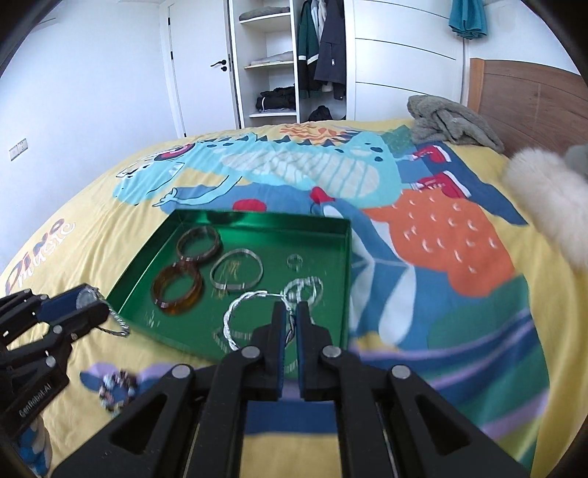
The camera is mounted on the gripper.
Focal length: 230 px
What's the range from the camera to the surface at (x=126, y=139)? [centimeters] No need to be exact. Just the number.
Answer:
150
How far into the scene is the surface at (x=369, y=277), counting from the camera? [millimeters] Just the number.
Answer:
255
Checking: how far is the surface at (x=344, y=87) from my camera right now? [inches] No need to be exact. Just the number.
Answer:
48
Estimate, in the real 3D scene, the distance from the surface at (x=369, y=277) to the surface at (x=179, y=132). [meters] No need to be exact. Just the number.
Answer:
2.65
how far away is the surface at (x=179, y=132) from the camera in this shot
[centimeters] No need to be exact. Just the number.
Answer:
210
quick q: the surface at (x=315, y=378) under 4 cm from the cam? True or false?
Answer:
False.
